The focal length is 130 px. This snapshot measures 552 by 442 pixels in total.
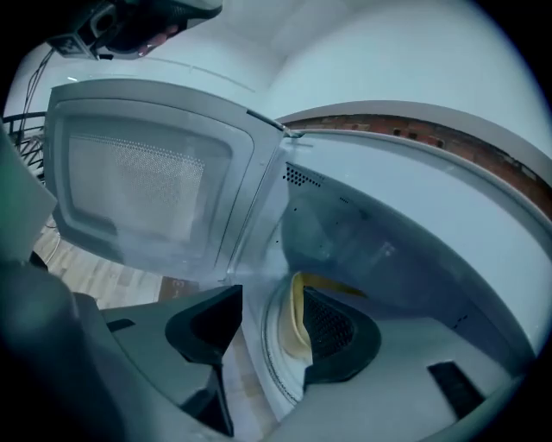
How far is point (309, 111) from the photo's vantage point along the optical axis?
0.751 meters

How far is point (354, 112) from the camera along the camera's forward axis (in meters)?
0.496

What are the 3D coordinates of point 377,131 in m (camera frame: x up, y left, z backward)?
(0.436, -0.502, -0.465)

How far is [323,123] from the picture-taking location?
2.576 feet

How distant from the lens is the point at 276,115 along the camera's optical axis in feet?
3.876

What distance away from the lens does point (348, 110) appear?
19.93 inches

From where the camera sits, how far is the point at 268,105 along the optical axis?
1474 millimetres

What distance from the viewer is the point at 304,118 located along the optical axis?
896mm

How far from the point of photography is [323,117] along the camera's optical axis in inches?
31.35

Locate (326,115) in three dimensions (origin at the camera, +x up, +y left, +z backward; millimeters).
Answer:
(692, -341, -685)

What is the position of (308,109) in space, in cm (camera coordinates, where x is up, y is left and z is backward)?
(77.7, -23.6, -73.0)

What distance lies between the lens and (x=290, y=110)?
3.086ft
